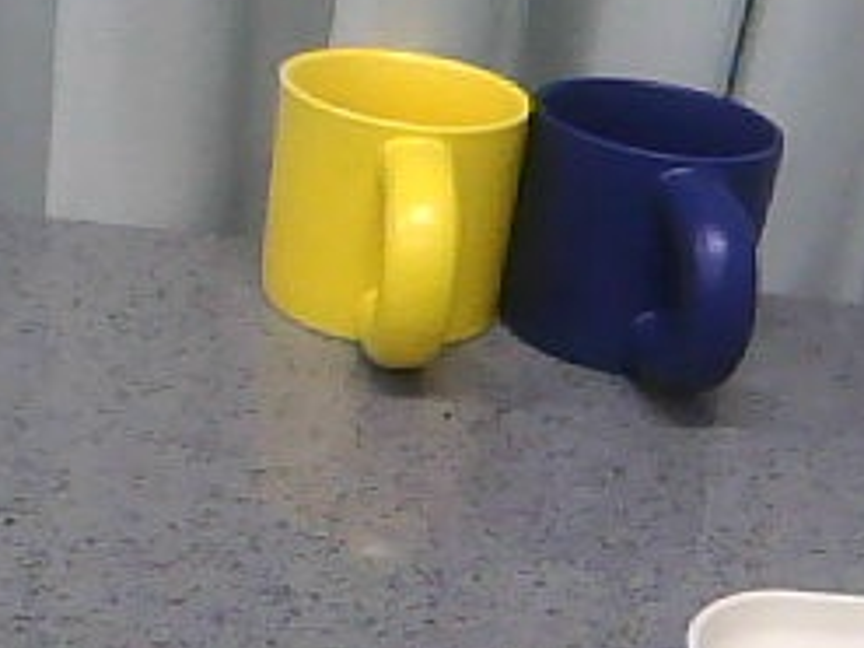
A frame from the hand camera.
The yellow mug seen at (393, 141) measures 8.4 cm across.
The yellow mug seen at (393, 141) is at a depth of 56.0 cm.
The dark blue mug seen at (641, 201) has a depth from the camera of 57.0 cm.
